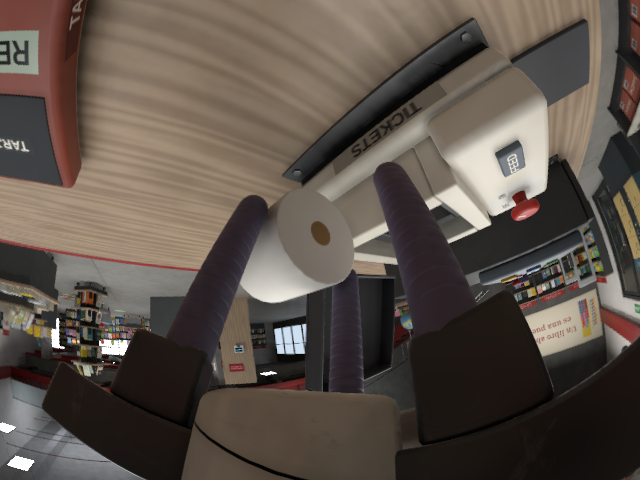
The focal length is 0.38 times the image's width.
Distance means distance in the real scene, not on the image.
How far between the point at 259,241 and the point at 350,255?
5.7 centimetres

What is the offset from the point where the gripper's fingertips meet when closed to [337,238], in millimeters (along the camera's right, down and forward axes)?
(5, 11, 6)

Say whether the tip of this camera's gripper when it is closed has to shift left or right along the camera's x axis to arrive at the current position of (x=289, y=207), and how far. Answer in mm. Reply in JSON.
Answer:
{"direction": "left", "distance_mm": 22}

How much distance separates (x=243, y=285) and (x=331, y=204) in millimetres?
78

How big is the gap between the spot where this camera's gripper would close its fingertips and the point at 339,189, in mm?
73

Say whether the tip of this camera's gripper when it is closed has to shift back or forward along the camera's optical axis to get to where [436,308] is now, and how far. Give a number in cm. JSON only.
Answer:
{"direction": "back", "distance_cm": 9.5}

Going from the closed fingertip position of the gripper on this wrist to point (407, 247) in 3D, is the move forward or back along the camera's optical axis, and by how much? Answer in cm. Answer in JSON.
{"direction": "back", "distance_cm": 7.6}

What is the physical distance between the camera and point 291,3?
8.6 cm

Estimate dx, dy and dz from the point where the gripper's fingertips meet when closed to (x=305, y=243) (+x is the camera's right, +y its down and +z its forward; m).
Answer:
(-0.013, 0.014, -0.015)

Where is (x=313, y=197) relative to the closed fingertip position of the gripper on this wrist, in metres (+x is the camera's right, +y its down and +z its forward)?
(-0.009, -0.014, 0.005)

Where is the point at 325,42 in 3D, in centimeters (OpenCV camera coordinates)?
(0.3, -12.1, 11.4)

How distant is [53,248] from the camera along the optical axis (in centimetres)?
25.6

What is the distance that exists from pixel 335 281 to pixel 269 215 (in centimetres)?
5.1

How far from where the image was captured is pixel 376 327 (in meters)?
0.30

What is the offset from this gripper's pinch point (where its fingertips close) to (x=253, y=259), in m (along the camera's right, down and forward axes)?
(-0.043, 0.023, -0.007)

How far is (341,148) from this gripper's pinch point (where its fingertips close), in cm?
9.3

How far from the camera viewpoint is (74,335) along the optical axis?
18.724 ft

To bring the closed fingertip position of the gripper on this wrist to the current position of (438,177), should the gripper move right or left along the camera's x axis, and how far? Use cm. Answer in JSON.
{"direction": "right", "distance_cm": 7.3}

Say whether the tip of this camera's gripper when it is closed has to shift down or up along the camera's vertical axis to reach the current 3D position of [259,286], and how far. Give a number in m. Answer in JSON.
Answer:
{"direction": "down", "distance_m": 0.040}

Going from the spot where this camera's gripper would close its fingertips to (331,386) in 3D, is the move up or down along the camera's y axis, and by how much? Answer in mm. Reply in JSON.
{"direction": "down", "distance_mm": 80}
